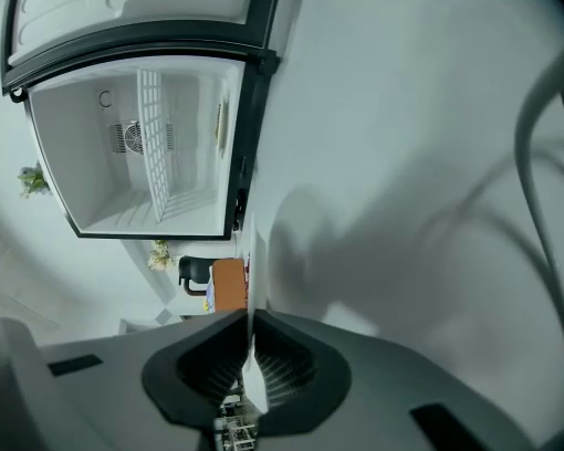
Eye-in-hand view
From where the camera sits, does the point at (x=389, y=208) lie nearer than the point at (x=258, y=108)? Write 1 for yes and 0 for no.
1

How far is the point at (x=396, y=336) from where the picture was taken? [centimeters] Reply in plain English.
That's 7 cm.

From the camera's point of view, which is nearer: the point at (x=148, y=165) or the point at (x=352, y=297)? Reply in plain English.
That's the point at (x=352, y=297).

